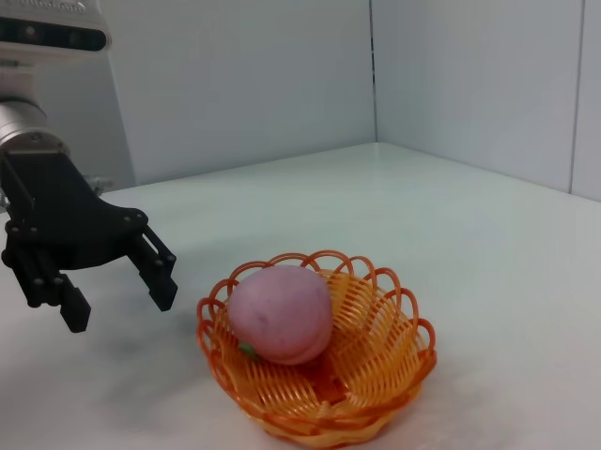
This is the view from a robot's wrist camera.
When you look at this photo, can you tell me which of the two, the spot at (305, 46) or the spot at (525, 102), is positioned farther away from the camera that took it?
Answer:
It's the spot at (305, 46).
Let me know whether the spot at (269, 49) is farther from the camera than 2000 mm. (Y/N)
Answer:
N.
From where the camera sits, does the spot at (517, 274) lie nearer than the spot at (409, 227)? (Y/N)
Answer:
Y.
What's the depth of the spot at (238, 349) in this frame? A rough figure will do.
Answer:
Looks like 334 mm.
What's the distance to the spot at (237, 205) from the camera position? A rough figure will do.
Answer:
Somewhere near 687 mm.
